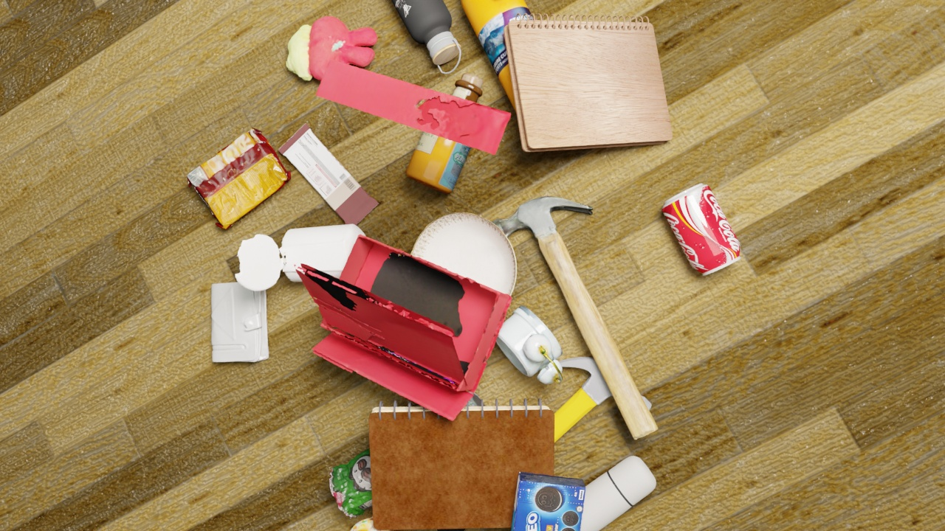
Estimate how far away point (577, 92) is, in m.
0.838
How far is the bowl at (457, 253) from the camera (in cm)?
88.7
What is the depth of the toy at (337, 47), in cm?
93.9
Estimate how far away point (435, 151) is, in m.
0.866
